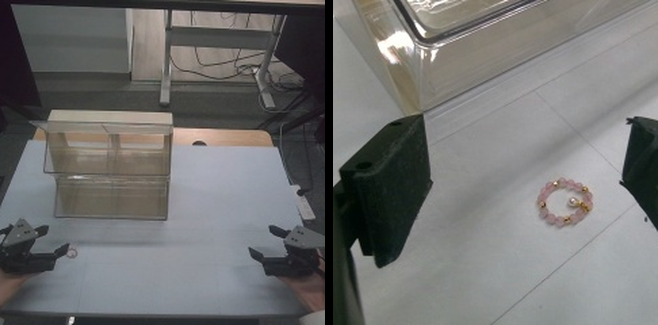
Q1. Where along the depth axis is pixel <421, 252>, counting from the camera? Answer in cm. Round it.
A1. The depth is 14 cm.

Q2. Where along the depth axis is pixel <500, 264>, counting from the camera? Answer in cm. Round it.
A2. The depth is 13 cm.

Q3. Where along the depth axis is pixel <549, 190>, counting from the camera? Answer in cm. Round it.
A3. The depth is 15 cm.

